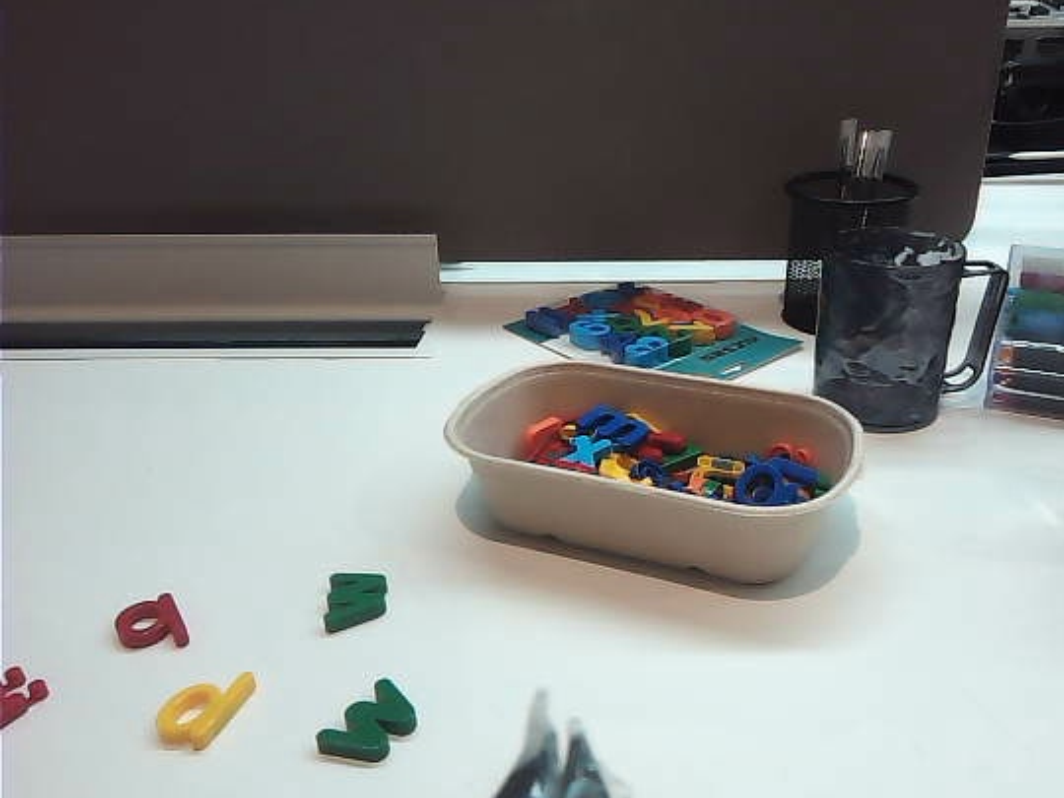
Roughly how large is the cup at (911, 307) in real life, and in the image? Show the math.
Actual size ≈ 11.4 cm
Edge pixels: (901, 431), (918, 232)
Size in the image = √((918 - 901)² + (431 - 232)²) = 200 px
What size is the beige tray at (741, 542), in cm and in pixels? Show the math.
Actual size ≈ 17.3 cm
Edge pixels: (446, 434), (837, 499)
Size in the image = √((837 - 446)² + (499 - 434)²) = 396 px
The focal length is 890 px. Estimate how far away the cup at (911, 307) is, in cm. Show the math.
Depth = focal length × actual size / size in the image = 890 × 11.4 / 200 = 50.7 cm
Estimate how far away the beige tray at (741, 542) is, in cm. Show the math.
Depth = focal length × actual size / size in the image = 890 × 17.3 / 396 = 38.9 cm
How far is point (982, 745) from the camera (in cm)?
30.2
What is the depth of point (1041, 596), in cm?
37.2
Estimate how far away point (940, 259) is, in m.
0.493
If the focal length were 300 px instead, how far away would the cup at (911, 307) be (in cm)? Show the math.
Depth = focal length × actual size / size in the image = 300 × 11.4 / 200 = 17.1 cm
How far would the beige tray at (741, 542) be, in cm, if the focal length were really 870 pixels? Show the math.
Depth = focal length × actual size / size in the image = 870 × 17.3 / 396 = 38.0 cm
